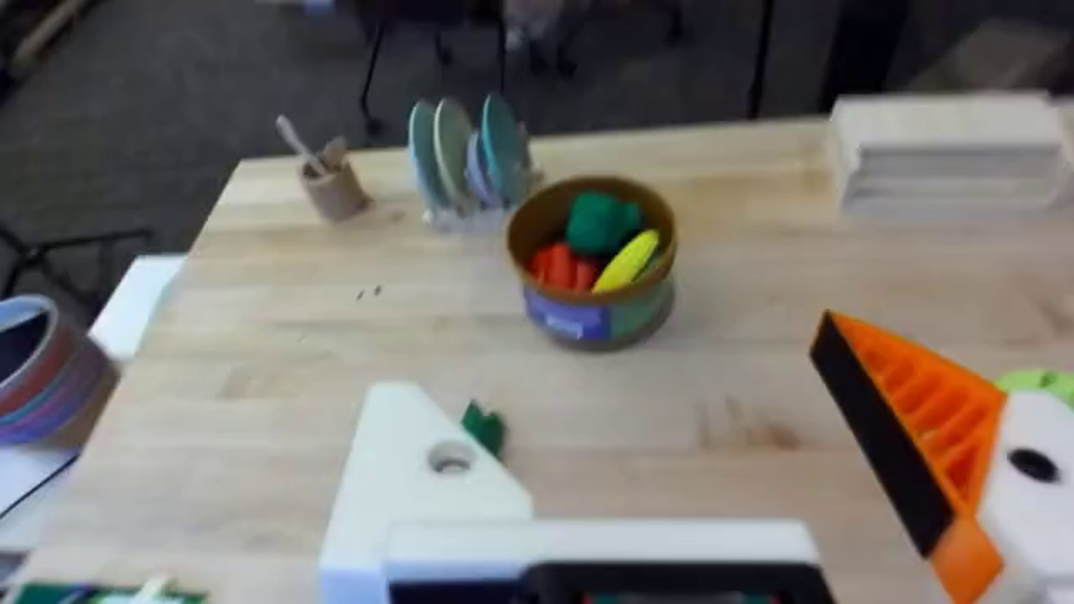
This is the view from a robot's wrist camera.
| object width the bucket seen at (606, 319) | 5.3 inches |
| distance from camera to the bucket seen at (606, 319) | 19.0 inches |
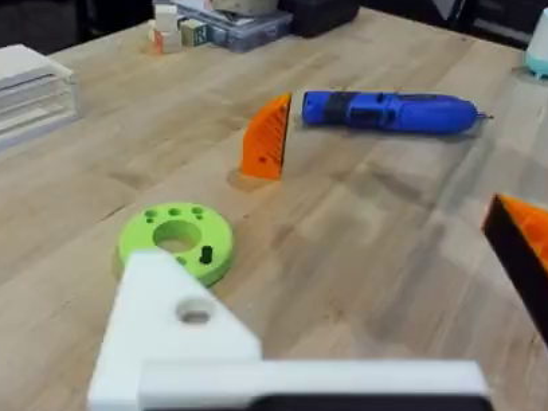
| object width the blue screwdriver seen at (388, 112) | 1.7 inches |
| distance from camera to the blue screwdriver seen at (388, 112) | 21.7 inches |
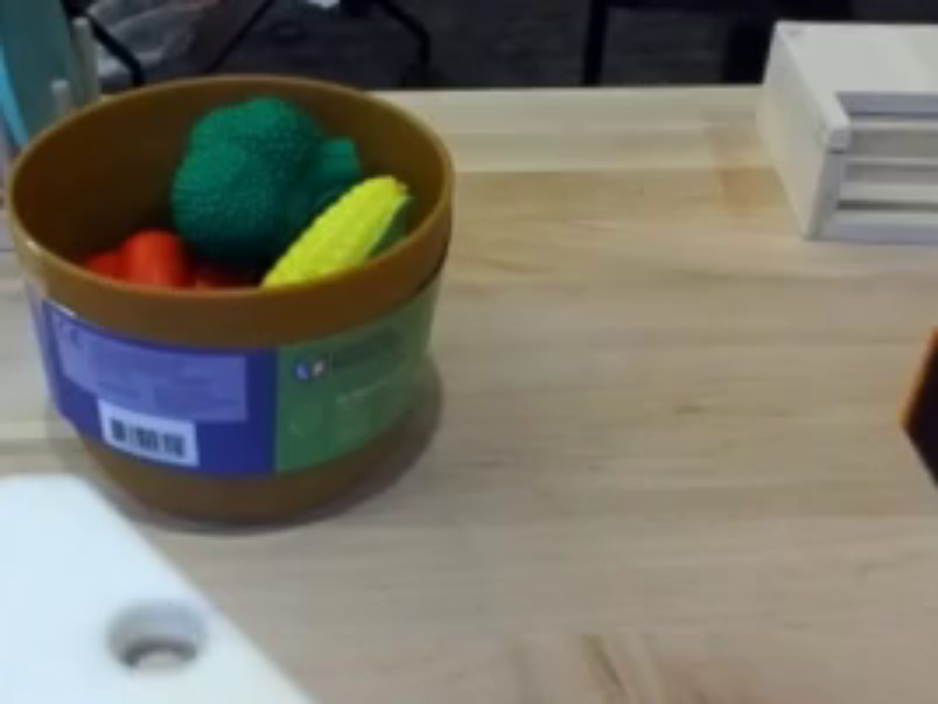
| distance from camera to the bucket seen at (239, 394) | 14.4 inches |
